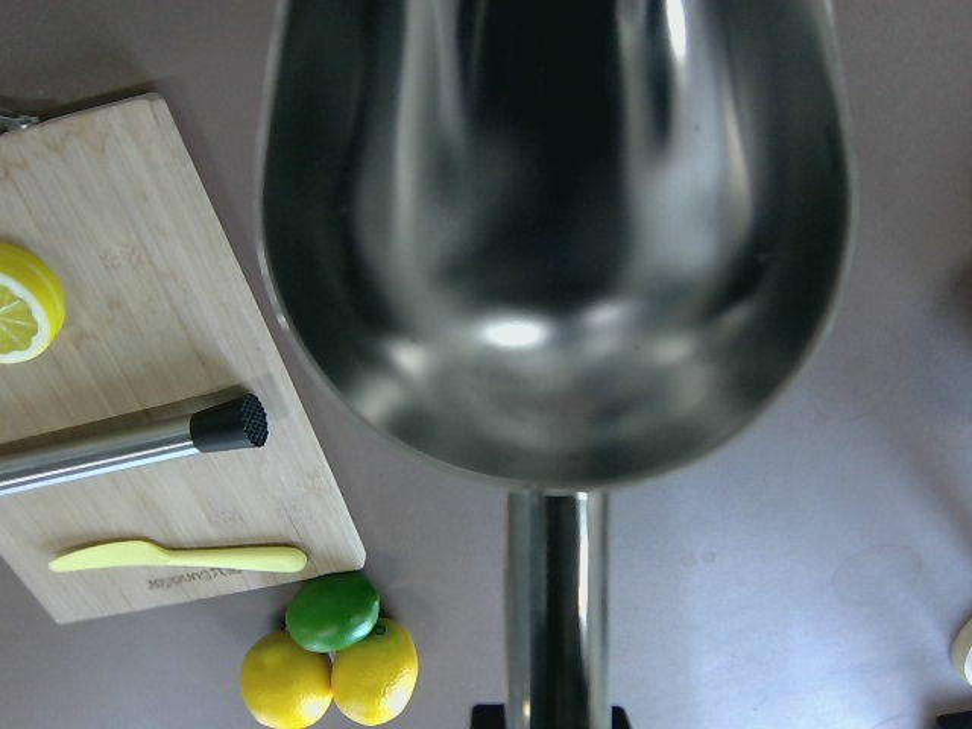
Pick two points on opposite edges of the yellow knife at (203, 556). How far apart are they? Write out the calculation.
Physical size ~ 16.5 cm
Endpoints: (58, 556), (307, 556)
Apparent size = 307 - 58 = 249 px
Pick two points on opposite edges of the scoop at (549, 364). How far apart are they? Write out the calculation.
Physical size ~ 10.0 cm
Endpoints: (312, 364), (801, 364)
Apparent size = 801 - 312 = 489 px
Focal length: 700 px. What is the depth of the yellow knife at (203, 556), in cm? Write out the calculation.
Depth = focal length * physical size / apparent size = 700 * 16.5 / 249 = 46.4 cm
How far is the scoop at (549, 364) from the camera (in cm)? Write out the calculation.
Depth = focal length * physical size / apparent size = 700 * 10.0 / 489 = 14.3 cm
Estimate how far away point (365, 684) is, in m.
0.503
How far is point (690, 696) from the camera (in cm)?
62.0
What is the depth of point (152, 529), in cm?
46.9
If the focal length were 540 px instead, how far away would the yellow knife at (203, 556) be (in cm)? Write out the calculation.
Depth = focal length * physical size / apparent size = 540 * 16.5 / 249 = 35.8 cm
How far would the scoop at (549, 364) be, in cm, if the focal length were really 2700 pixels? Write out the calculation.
Depth = focal length * physical size / apparent size = 2700 * 10.0 / 489 = 55.2 cm
